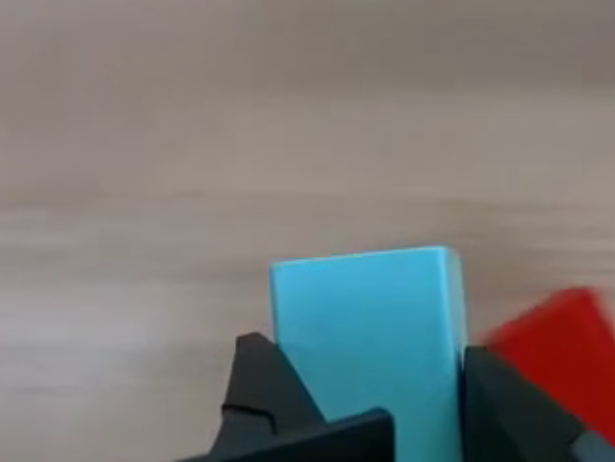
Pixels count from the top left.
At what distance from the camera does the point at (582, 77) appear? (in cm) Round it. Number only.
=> 15
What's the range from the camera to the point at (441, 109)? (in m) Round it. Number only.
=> 0.15
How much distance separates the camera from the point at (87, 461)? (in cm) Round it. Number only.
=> 16
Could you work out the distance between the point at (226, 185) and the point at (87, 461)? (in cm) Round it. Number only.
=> 7
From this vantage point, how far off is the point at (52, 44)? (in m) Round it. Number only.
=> 0.17
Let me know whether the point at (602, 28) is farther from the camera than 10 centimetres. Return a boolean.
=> True
